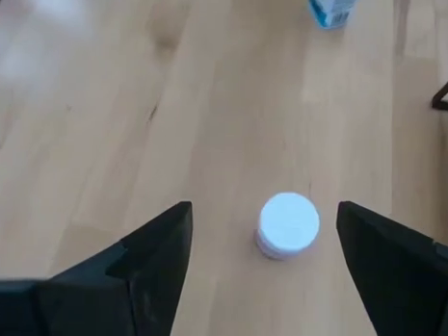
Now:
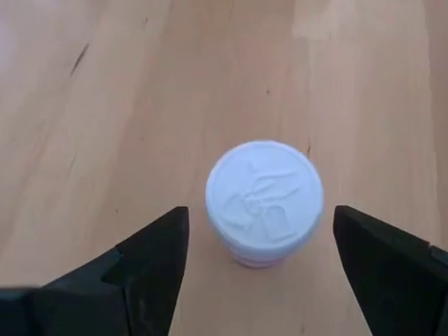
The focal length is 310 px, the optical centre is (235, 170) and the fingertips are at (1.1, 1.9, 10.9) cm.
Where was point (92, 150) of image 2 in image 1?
[167, 178]
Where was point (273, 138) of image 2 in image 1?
[285, 177]
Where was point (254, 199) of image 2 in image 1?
[276, 217]
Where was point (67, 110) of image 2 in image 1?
[147, 150]
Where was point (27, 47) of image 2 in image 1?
[114, 104]
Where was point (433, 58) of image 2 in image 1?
[395, 121]
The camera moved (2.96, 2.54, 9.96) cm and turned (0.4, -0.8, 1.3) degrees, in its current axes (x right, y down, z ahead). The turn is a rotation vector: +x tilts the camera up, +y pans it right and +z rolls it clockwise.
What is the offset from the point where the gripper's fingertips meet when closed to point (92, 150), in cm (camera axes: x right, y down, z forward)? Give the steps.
Match in image 1: (167, 178)
Lens distortion: small
With the camera's turn undone = (167, 178) rotated by (-0.4, 0.8, -1.3) degrees = (172, 182)
Parallax in x = 172 − 92 = 80 px
Pixels from centre = 172 − 235 = -63 px
Depth = (focal length × move right − pixels from centre × move ahead) ÷ parallax = (310 × 2.96 − (-63) × 9.96) ÷ 80 = (917.6 − (-627.48)) ÷ 80 = 1545.08 ÷ 80 = 19.3 cm
Right of the camera = (x − centre x) × depth ÷ focal length = (92 − 235) × 19.3 ÷ 310 = -8.9 cm
Down from the camera = (y − centre y) × depth ÷ focal length = (150 − 170) × 19.3 ÷ 310 = -1.2 cm
From the fingertips = (right, down, depth) − fingertips = (-8.9, -1.2, 19.3) − (1.1, 1.9, 10.9) = (-10.0, -3.1, 8.4) cm
Would closing now pinch that exact spot? no
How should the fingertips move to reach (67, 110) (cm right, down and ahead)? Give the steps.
Match in image 1: (147, 150)
Lens distortion: small
With the camera's turn undone = (147, 150) rotated by (-0.4, 0.8, -1.3) degrees = (151, 154)
Parallax in x = 151 − 67 = 84 px
Pixels from centre = 151 − 235 = -84 px
Depth = (focal length × move right − pixels from centre × move ahead) ÷ parallax = (310 × 2.96 − (-84) × 9.96) ÷ 84 = (917.6 − (-836.64)) ÷ 84 = 1754.24 ÷ 84 = 20.9 cm
Right of the camera = (x − centre x) × depth ÷ focal length = (67 − 235) × 20.9 ÷ 310 = -11.3 cm
Down from the camera = (y − centre y) × depth ÷ focal length = (110 − 170) × 20.9 ÷ 310 = -4.0 cm
From the fingertips = (right, down, depth) − fingertips = (-11.3, -4.0, 20.9) − (1.1, 1.9, 10.9) = (-12.4, -5.9, 10.0) cm
Would closing now pinch that exact spot? no
